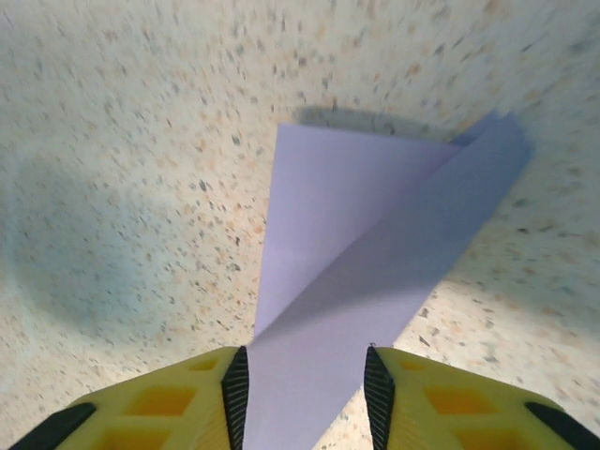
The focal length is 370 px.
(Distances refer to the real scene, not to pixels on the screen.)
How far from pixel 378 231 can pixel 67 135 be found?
0.182 m

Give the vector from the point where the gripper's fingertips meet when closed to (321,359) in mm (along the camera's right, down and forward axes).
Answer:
(6, 17, 50)

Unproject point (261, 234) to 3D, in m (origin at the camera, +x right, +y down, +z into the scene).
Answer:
(-0.017, 0.002, 0.151)

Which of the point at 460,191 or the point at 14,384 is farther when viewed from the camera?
the point at 14,384

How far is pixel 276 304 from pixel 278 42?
0.334ft

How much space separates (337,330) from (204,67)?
0.396ft

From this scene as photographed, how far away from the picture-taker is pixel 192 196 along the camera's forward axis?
166 millimetres

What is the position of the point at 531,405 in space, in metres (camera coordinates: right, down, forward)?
(0.039, 0.030, 0.061)

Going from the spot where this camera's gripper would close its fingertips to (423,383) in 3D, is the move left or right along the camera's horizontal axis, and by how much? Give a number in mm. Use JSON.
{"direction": "right", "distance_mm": 22}

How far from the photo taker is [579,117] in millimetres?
99

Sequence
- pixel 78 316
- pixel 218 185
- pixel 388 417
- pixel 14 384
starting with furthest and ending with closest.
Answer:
pixel 14 384, pixel 78 316, pixel 218 185, pixel 388 417

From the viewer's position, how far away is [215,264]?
0.165 metres

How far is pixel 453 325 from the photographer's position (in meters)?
0.121

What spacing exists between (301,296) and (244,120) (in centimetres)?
7.4

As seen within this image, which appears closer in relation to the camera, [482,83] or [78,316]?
[482,83]

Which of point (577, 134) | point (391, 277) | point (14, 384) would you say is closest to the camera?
point (577, 134)

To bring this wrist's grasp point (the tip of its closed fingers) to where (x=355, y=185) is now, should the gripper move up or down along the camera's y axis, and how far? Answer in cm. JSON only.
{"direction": "up", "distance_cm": 5.0}

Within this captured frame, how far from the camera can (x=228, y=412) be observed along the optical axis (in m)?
0.077

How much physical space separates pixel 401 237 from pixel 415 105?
1.69 inches

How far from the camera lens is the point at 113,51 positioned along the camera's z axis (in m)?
0.178

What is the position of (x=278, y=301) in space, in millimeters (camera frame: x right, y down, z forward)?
(-9, 30, 150)

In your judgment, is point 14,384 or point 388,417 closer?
point 388,417

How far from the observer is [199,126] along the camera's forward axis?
159mm

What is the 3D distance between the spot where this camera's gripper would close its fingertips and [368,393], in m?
0.018

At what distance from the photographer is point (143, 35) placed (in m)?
0.168

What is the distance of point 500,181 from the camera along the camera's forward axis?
0.108 metres

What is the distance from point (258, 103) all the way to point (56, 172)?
14.4 cm
